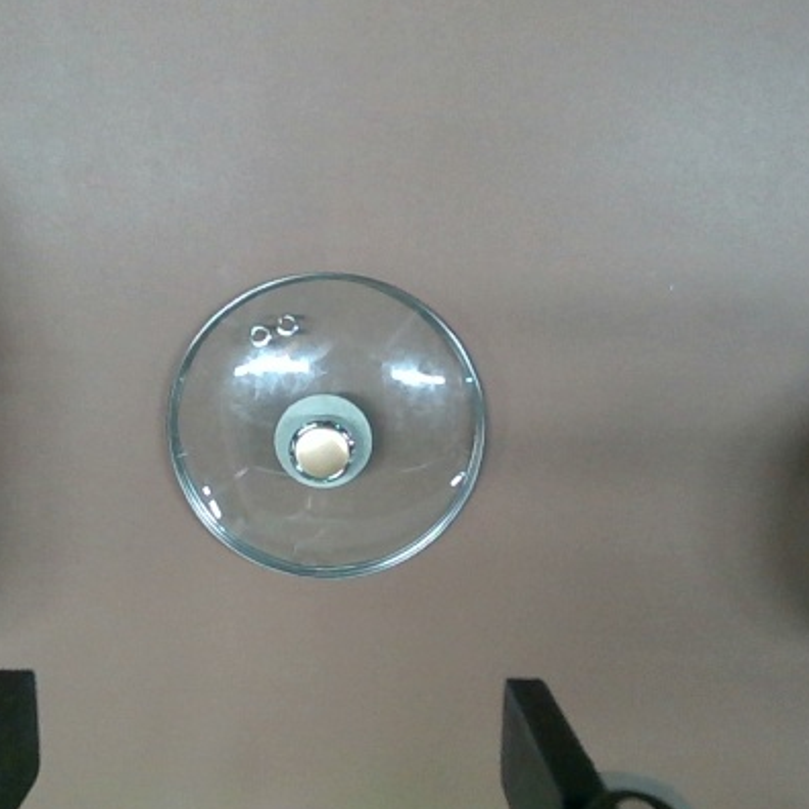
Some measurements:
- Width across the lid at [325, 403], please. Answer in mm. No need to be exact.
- 239 millimetres.
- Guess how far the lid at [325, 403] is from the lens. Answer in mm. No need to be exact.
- 571 millimetres.
